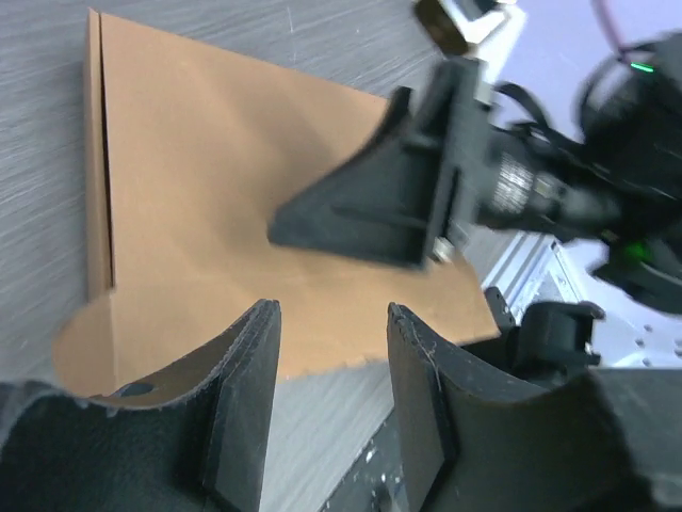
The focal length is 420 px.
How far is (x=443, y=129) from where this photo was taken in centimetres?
19.7

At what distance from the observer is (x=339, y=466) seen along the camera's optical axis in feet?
1.237

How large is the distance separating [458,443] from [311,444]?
1.098 feet

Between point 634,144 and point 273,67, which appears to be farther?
point 273,67

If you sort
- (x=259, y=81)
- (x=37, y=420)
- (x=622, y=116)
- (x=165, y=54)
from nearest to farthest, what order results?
(x=37, y=420)
(x=622, y=116)
(x=165, y=54)
(x=259, y=81)

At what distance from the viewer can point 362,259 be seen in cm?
21.2

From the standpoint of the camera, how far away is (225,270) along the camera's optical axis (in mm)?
247

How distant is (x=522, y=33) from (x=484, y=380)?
635 millimetres

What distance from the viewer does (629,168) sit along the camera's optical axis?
0.205 metres

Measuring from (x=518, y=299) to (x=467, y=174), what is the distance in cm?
45.6

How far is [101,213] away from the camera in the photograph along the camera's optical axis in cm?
23.6

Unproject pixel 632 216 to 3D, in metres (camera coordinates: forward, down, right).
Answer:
(0.239, -0.024, 0.168)

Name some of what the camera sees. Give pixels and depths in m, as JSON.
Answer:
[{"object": "box", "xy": [224, 213], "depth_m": 0.261}]

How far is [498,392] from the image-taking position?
0.068 meters

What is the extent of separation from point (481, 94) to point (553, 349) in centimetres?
29.0

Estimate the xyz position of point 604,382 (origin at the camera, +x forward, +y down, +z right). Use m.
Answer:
(0.034, 0.010, 0.022)

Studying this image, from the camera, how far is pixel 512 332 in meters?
0.454

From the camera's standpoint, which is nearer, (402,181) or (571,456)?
(571,456)
